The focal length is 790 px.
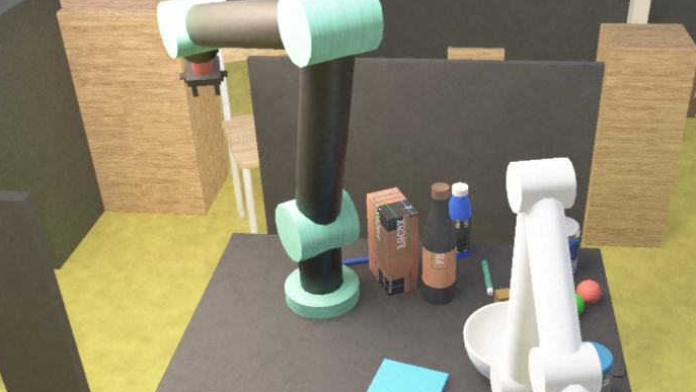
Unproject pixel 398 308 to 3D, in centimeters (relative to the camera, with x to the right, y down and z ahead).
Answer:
(9.2, 20.3, 141.4)

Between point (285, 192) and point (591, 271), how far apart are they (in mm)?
773

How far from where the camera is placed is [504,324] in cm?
130.8

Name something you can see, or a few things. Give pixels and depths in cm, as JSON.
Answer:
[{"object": "bottle", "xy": [461, 218], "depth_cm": 149.0}, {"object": "ball", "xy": [589, 292], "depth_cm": 137.3}]

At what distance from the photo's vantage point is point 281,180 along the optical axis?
6.247 ft

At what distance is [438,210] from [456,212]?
16.5cm

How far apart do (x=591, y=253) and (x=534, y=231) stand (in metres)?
0.73

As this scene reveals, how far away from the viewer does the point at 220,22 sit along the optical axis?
51.92 inches

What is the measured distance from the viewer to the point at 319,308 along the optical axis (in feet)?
4.53

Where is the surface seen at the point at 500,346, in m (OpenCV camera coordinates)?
(0.256, 0.252, 1.300)

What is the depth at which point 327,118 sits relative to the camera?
1.17 meters

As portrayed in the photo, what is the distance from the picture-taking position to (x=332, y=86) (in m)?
1.13

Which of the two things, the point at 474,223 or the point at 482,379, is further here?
the point at 474,223

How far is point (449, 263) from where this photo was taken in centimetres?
137.3

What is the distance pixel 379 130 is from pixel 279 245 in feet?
1.24

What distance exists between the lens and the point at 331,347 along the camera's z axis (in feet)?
4.37

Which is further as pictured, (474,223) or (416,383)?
(474,223)
